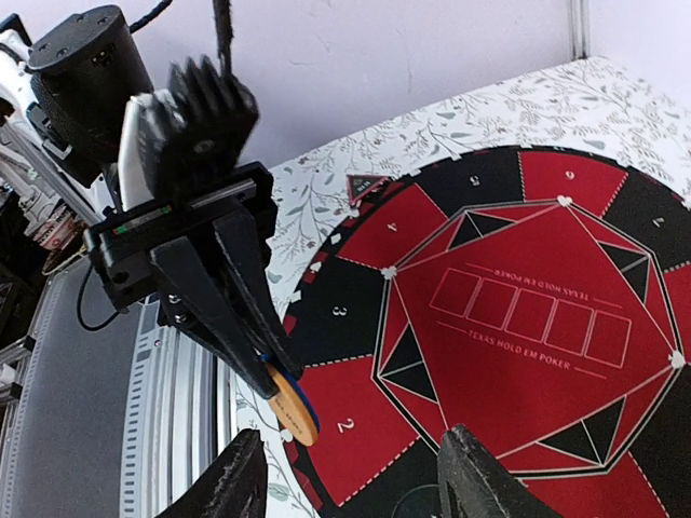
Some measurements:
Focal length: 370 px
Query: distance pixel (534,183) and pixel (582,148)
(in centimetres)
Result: 9.9
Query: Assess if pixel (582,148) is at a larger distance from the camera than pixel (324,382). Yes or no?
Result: yes
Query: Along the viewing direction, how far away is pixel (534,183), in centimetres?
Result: 37.4
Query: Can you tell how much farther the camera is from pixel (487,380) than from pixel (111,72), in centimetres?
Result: 13.5
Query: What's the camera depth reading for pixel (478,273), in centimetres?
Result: 33.5
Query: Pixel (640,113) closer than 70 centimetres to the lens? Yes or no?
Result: yes
